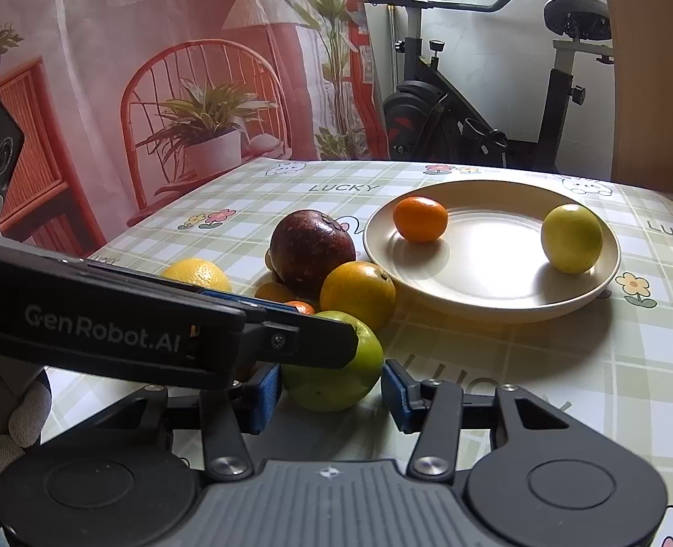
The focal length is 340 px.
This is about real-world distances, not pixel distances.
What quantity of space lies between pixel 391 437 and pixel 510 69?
1351 mm

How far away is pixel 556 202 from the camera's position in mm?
254

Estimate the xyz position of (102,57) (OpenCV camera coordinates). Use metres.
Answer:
(-0.472, -0.448, 0.477)

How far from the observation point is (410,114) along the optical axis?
3.849ft

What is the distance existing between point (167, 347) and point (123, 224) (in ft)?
2.365

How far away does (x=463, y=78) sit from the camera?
118.3 cm

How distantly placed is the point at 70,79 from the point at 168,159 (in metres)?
0.299

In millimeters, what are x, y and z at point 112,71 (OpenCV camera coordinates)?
(-454, -419, 506)

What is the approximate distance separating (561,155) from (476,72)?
464 mm

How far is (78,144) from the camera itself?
20.07 inches

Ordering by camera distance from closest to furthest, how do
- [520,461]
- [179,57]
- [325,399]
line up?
1. [520,461]
2. [325,399]
3. [179,57]

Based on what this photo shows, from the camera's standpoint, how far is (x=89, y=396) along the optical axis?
185 mm

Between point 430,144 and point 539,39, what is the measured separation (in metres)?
0.599

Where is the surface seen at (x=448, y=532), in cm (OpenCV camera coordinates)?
(1.7, 3.8, 3.8)

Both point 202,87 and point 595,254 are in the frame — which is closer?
point 595,254

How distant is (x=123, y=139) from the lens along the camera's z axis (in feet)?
1.897

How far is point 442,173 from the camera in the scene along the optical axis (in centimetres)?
41.7

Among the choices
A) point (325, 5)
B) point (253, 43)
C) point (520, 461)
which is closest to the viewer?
point (520, 461)

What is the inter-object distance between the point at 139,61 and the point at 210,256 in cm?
56.0

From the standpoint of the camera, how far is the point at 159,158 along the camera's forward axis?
645 mm

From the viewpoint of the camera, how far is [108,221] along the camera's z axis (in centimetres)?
60.5

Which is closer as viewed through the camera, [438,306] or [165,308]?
[165,308]

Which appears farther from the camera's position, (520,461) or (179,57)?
(179,57)
